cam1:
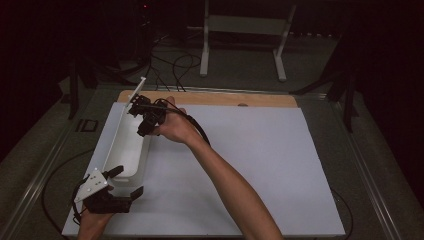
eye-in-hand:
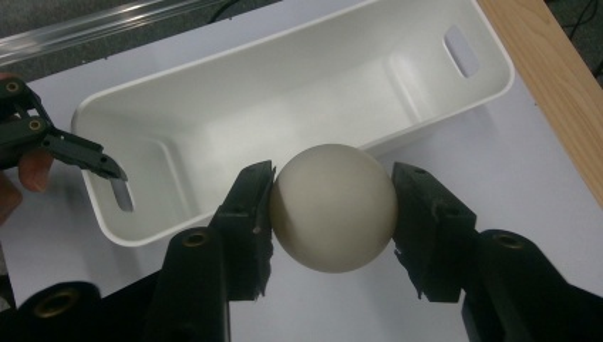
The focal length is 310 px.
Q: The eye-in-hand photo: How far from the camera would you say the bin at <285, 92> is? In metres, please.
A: Maybe 0.288 m.
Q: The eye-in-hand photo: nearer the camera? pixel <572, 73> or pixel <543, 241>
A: It looks like pixel <543, 241> is nearer.
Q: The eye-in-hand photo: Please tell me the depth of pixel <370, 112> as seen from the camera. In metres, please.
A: I'd say 0.293 m.
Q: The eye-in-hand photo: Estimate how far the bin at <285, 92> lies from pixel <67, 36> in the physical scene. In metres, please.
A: 1.362 m
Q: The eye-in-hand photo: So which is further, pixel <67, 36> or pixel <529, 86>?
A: Pixel <67, 36>.
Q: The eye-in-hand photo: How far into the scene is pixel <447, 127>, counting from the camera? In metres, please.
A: Pixel <447, 127> sits about 0.294 m away.
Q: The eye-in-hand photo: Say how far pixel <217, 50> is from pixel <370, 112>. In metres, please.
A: Best guess: 0.161 m.
